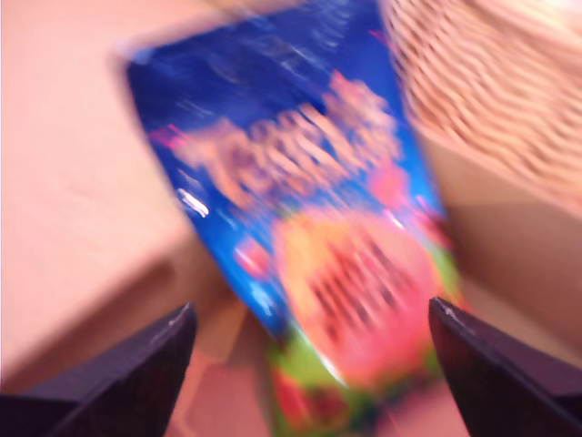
Measured from the camera, the point at <170, 141> is 16.4 centimetres away.
Measured from the camera, the point at <244, 164> is 16.2 centimetres away.
Measured from the camera, the dark blue bag @ <300, 209> is 15.6 centimetres away.
Measured from the camera, the point at <338, 147> is 17.1 centimetres away.
Measured from the camera, the point at <213, 215> is 15.0 centimetres away.
Measured from the camera, the point at <231, 160> is 16.2 centimetres away.
The point at <568, 317> sits 17.6 centimetres from the camera.
A string stretched from the dark blue bag @ <300, 209> to the point at <213, 215> would measure 3.3 centimetres.
